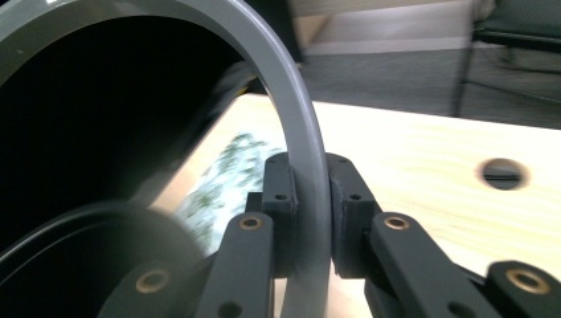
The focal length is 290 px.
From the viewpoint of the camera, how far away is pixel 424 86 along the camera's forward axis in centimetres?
137.5

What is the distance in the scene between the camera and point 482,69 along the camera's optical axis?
1.296 metres

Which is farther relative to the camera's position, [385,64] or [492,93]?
[385,64]

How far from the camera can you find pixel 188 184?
59.2 cm

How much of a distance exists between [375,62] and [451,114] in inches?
23.37

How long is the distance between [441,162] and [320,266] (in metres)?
0.391

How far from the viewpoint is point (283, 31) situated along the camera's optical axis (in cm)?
148.8

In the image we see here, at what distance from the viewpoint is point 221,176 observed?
1.862ft

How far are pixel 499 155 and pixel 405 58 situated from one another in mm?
1329

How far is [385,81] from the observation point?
1497mm

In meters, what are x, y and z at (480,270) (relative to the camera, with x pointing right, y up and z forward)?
(0.222, -0.125, 0.315)

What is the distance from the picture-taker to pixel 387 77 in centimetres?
151.3

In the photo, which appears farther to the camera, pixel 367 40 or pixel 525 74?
pixel 367 40

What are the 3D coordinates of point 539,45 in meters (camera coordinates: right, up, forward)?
(0.719, 0.311, 0.793)

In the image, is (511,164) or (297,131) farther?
(511,164)

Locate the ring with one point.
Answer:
(301, 126)

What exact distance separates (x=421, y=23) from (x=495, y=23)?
2.936ft

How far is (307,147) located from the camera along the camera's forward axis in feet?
0.303
